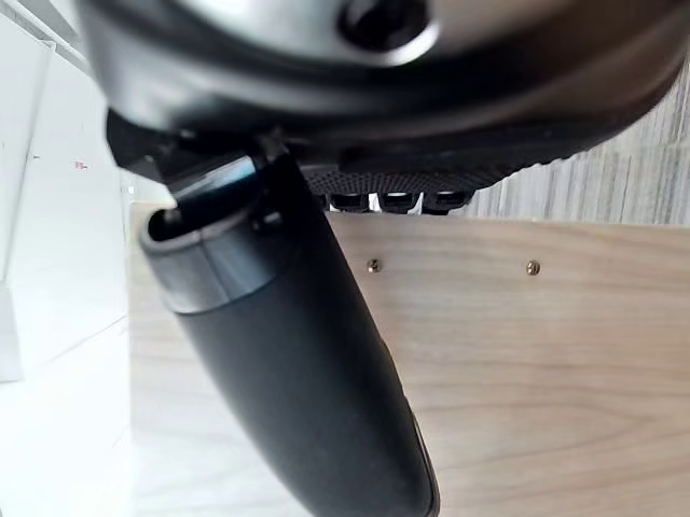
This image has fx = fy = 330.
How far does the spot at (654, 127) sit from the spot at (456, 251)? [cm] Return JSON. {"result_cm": 88.6}
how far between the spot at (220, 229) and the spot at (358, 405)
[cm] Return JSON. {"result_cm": 4.2}
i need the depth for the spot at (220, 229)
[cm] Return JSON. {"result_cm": 5.2}
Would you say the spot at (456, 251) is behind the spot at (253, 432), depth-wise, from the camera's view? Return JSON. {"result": true}
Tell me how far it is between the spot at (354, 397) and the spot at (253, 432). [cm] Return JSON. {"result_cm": 2.3}
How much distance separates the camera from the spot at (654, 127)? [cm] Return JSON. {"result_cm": 70.4}
